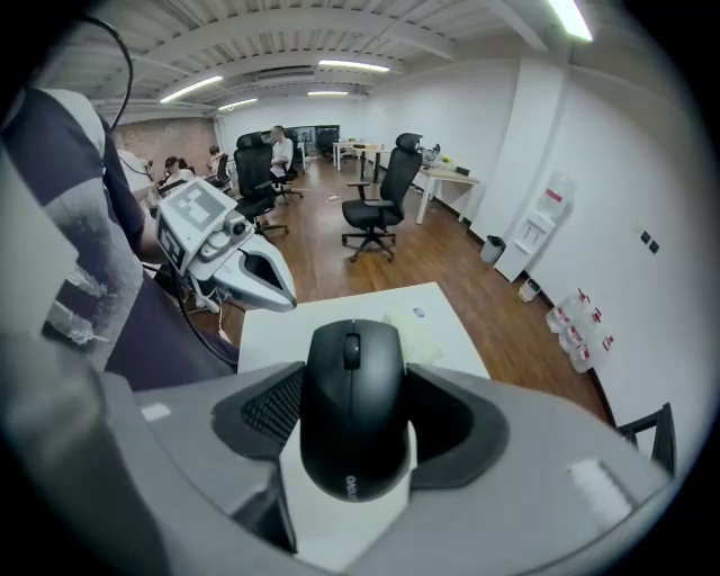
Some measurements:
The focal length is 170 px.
Nearer to camera: the surface at (376, 320), or the surface at (279, 294)?
=> surface at (279, 294)
Nearer to camera: the surface at (411, 191), or the black computer mouse at (351, 422)?
=> black computer mouse at (351, 422)
Nearer to camera: the surface at (476, 255), or the surface at (415, 374)?
=> surface at (415, 374)
Work out how far the surface at (350, 284) is from the camera's viewpoint. Use centimeters. No need to be exact.
=> 161
Give me the range from the camera to the surface at (352, 291). Use centimeters. No need to be exact.
=> 155
